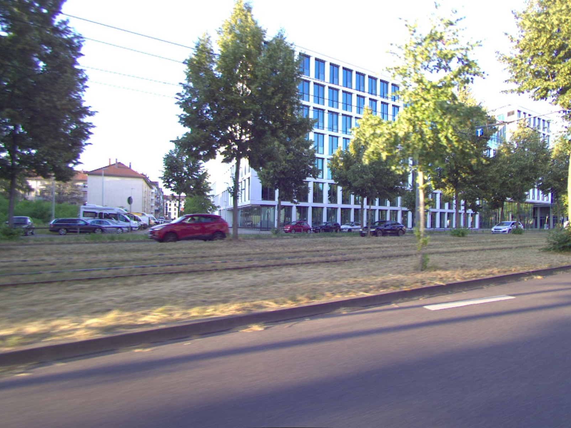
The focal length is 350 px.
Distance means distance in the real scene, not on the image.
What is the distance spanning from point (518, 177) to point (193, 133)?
31.7 meters

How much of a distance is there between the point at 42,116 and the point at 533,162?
37.3 meters

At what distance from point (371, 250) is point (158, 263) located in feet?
26.2

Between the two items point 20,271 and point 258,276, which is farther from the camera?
point 20,271

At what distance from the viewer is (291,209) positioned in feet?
158

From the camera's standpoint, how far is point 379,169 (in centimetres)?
2240

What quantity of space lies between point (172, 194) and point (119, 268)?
1835 centimetres

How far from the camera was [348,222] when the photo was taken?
47.4 meters

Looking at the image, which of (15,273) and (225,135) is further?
(225,135)

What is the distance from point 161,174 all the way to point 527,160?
32211mm

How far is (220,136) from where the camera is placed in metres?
18.4

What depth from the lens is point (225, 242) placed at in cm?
1667

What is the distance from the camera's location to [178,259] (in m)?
10.7

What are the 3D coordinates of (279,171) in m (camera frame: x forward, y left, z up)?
(30.03, 0.49, 3.49)

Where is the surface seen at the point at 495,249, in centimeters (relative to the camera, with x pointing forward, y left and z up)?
(1454, -883, -144)

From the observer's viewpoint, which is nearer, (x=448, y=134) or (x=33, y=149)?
(x=448, y=134)

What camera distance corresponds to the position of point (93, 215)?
40.0 metres

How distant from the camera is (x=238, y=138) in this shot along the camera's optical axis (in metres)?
18.3

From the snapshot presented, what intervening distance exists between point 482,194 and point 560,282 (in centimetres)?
4509

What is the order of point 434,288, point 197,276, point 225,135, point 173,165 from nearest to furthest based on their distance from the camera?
point 434,288 < point 197,276 < point 225,135 < point 173,165

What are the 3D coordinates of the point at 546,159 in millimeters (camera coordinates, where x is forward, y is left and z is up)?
(39589, -29929, 5957)

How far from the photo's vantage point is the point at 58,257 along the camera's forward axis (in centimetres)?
1097

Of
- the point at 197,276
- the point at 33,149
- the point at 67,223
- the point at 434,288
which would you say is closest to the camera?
the point at 434,288
